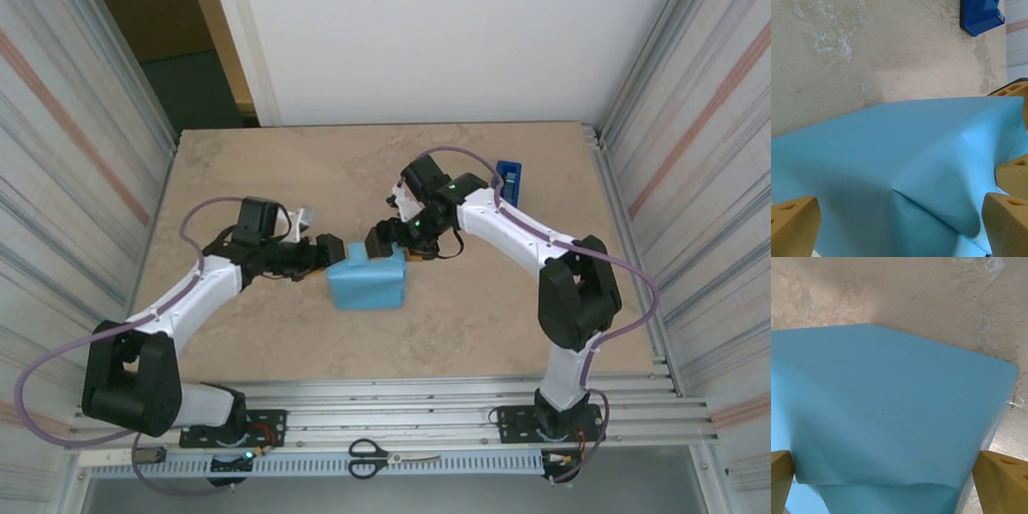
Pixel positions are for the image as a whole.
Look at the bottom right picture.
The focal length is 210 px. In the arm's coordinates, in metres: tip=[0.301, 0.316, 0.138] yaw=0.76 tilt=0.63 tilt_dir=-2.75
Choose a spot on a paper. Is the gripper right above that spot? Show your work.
Paper: pixel (873, 407)
Going straight down, the gripper lands at: (883, 460)
Offset right in the image ≈ 0.000 m
Offset up in the image ≈ 0.028 m
Image right, in the arm's axes = (cos(yaw), sin(yaw)) = (cos(0.76), sin(0.76)) = (0.725, 0.689)
Image up, in the arm's axes = (-sin(yaw), cos(yaw)) = (-0.689, 0.725)
Move = offset right × image right + offset up × image up = 0.000 × (0.725, 0.689) + 0.028 × (-0.689, 0.725) = (-0.019, 0.020) m
New position = tip + move = (0.301, 0.316) + (-0.019, 0.020) = (0.282, 0.336) m
Length of the move = √((-0.019)² + 0.020²) = 0.028 m
Lined up (within 0.02 m)? 0.028 ≥ 0.02, so no
